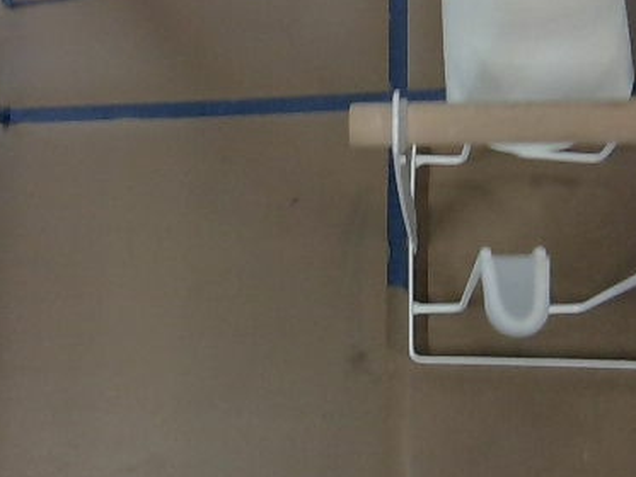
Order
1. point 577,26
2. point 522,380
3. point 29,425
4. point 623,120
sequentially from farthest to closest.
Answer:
point 29,425 > point 522,380 > point 577,26 > point 623,120

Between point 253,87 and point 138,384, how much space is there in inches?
6.89

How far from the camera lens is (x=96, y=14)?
0.473 m

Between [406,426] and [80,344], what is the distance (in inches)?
7.13

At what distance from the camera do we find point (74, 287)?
440 mm

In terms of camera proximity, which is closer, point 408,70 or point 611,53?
point 611,53

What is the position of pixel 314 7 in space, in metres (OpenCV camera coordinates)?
(-0.002, -0.132, 0.450)

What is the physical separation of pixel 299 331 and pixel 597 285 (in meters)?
0.151

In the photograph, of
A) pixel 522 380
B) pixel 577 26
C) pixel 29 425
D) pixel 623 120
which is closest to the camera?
pixel 623 120

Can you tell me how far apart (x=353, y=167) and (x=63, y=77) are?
7.27 inches

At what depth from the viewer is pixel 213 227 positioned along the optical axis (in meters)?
0.434

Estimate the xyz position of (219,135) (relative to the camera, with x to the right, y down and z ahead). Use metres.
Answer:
(-0.056, -0.058, 0.444)

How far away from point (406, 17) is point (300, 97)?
0.241 feet

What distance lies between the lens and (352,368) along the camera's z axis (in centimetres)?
40.6

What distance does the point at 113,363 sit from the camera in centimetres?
42.8

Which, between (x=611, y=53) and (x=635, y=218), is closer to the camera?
(x=611, y=53)

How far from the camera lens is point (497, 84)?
293 mm

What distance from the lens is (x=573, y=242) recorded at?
400 millimetres

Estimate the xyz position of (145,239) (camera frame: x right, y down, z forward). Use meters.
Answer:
(-0.096, 0.000, 0.439)

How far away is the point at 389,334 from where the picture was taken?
40.7 centimetres

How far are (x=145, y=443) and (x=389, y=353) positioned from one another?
0.136 m

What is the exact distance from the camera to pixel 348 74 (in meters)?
0.438
